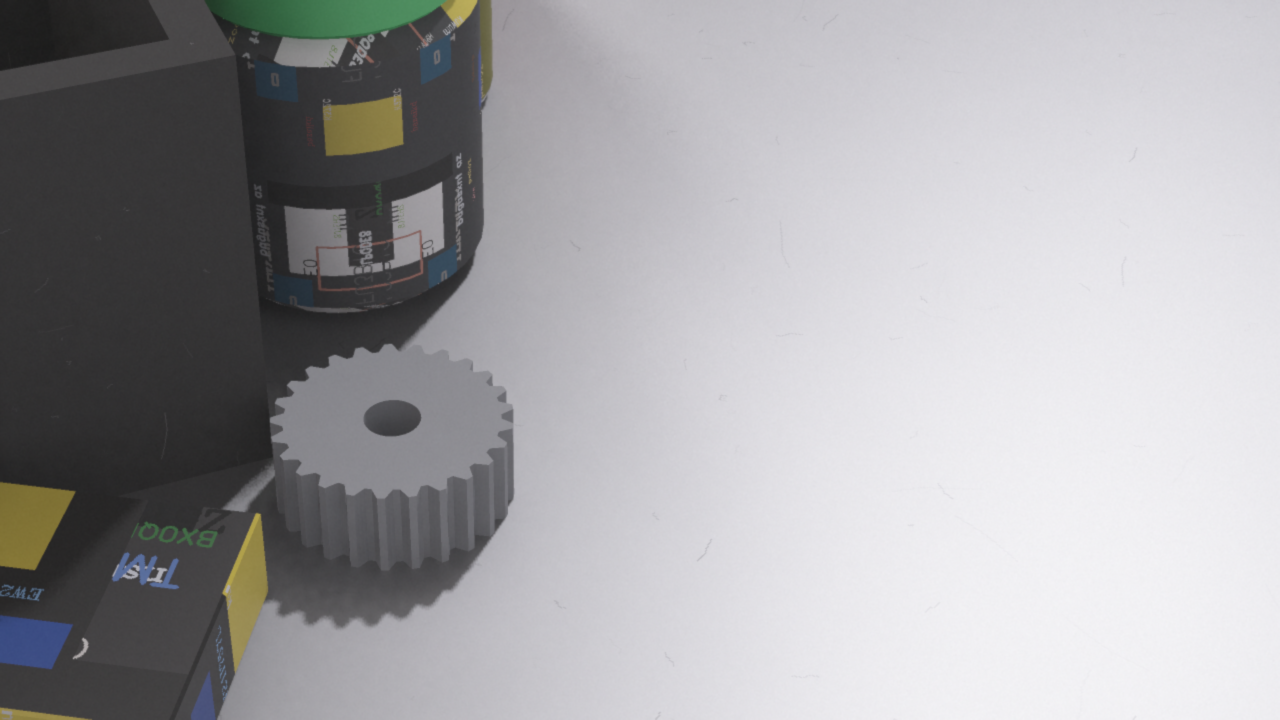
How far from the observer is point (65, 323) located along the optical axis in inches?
21.94

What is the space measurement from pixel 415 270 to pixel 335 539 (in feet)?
0.337

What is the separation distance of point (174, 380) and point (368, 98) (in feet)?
0.297

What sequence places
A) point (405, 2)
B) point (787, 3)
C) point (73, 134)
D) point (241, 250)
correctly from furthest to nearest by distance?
point (787, 3)
point (405, 2)
point (241, 250)
point (73, 134)

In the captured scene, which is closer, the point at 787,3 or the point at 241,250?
the point at 241,250

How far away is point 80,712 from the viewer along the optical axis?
499 mm

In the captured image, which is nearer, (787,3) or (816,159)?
(816,159)

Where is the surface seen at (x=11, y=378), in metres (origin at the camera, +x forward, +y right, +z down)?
(0.560, -0.150, 0.004)

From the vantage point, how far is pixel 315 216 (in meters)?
0.630

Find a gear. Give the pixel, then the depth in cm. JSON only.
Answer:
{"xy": [393, 456], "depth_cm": 57.3}

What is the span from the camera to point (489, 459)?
0.573m

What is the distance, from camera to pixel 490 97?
749mm

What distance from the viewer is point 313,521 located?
57.6cm

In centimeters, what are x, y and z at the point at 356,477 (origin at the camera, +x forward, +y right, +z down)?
(56.6, -6.8, 2.8)

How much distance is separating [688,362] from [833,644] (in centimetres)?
11.3

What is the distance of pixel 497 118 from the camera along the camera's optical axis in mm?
739

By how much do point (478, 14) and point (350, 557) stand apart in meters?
0.157

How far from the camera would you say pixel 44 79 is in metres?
0.523
